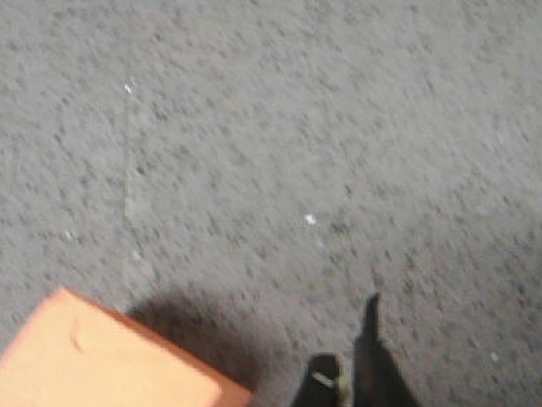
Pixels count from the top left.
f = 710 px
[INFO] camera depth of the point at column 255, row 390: 25.8 centimeters
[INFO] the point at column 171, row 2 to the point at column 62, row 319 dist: 15.9 centimeters
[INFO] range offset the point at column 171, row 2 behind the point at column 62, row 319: 10.1 centimeters
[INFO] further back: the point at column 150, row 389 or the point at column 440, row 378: the point at column 440, row 378
